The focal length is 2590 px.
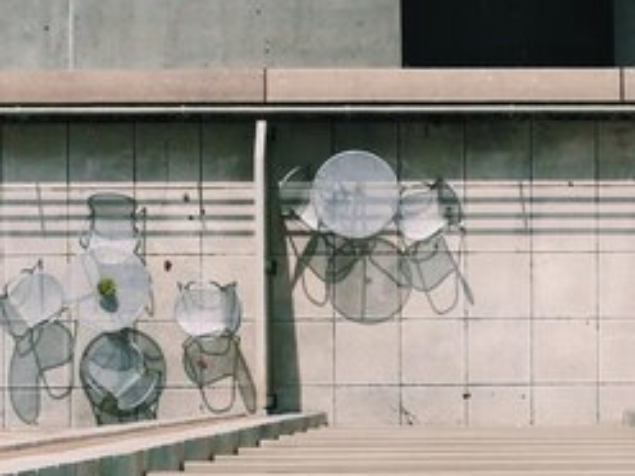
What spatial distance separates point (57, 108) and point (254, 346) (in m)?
3.55

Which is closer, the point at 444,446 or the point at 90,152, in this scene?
the point at 444,446

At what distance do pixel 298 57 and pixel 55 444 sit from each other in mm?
19677

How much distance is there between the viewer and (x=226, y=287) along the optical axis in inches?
1180

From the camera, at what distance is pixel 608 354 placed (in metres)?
29.9

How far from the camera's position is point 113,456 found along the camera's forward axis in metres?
13.9

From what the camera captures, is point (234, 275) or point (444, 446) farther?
point (234, 275)

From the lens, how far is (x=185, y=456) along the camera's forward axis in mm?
16977

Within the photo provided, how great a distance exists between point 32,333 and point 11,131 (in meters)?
2.36

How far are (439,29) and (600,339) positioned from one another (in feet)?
17.3

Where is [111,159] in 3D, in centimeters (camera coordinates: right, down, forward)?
(-239, -91, 3017)

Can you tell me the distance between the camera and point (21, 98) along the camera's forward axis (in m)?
29.7

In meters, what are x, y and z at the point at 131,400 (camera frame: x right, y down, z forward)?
(-2.14, 1.87, 29.98)

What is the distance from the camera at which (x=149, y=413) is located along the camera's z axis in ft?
99.1

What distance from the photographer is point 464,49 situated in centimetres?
3288

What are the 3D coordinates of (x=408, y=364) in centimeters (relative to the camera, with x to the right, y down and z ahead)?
(106, 147, 3011)

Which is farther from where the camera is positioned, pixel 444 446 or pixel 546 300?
pixel 546 300

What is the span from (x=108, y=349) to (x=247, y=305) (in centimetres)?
167

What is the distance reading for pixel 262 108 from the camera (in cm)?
2979

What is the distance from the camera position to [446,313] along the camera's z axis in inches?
1185

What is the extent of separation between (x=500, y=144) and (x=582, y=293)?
6.50 feet
